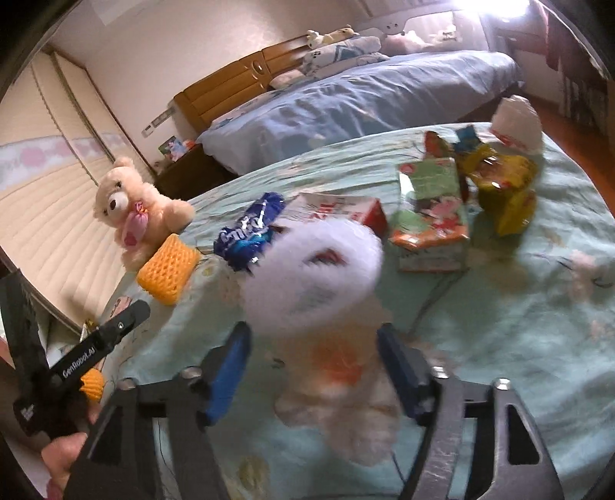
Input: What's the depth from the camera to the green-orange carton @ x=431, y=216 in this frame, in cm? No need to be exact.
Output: 13
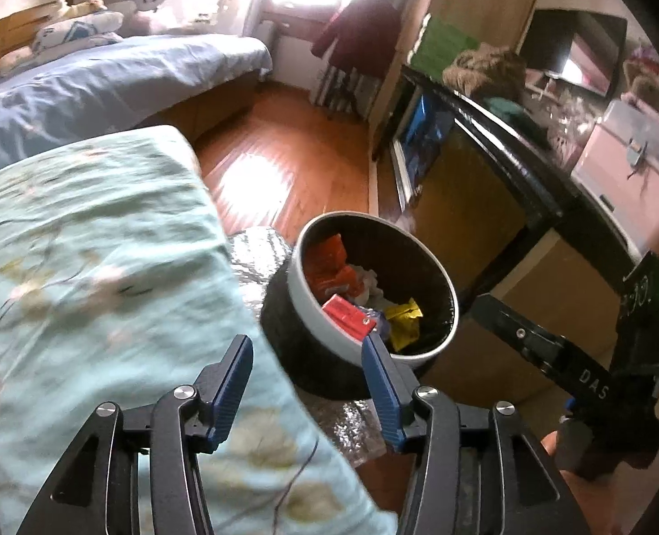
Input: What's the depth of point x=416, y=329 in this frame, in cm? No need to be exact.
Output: 33
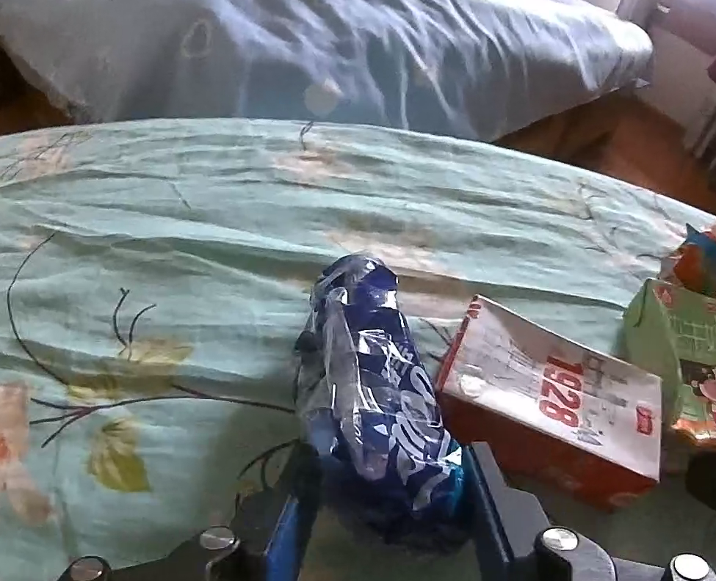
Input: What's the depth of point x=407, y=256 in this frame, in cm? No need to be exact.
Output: 21
